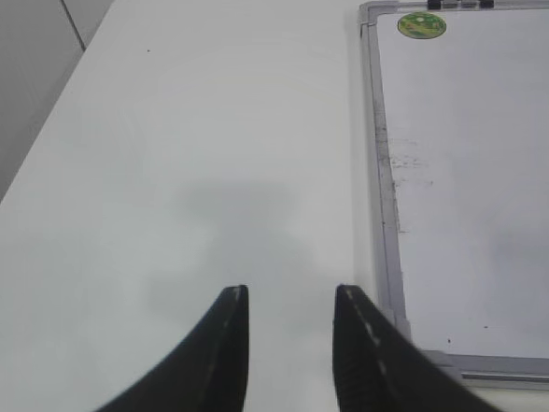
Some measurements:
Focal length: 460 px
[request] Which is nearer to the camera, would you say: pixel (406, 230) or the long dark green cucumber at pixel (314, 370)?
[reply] Not in frame
